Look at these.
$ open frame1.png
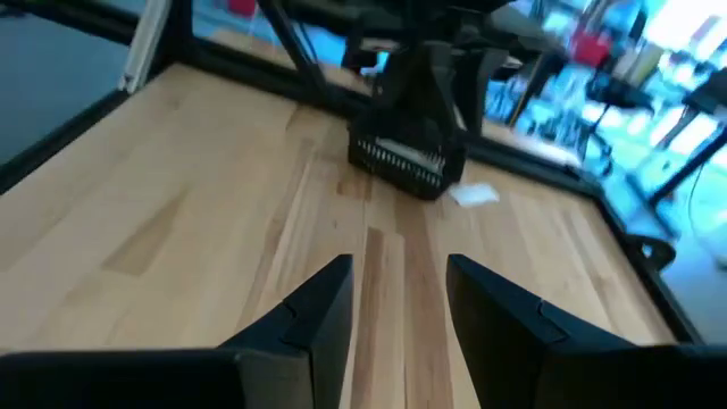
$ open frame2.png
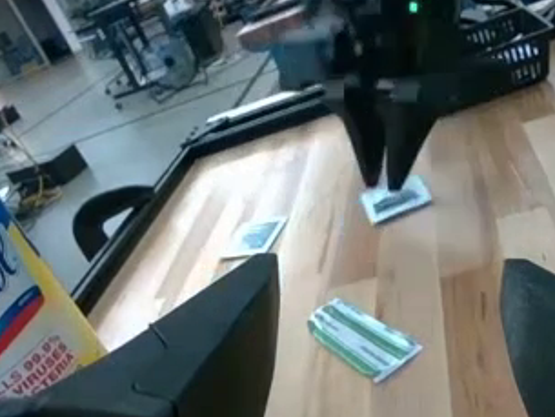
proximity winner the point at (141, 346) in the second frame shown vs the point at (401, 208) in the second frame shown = the point at (141, 346) in the second frame shown
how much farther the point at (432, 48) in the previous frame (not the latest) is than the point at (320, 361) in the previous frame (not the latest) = 24cm
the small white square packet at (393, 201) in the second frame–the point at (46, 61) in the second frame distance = 525cm
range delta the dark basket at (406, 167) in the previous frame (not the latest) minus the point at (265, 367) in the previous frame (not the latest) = 43cm
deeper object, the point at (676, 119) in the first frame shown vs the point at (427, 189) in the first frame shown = the point at (676, 119) in the first frame shown
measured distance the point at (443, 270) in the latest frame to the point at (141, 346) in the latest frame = 35cm
